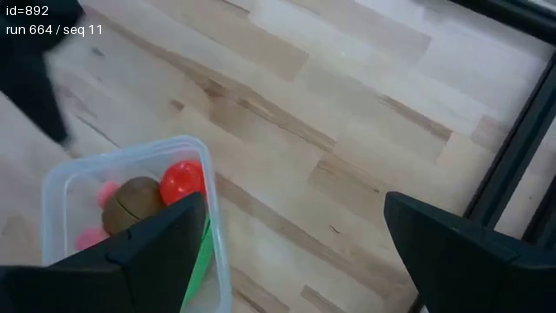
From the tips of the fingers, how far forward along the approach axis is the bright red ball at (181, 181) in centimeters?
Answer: 15.5 cm in the pointing direction.
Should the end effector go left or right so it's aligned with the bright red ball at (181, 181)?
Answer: Should be left.
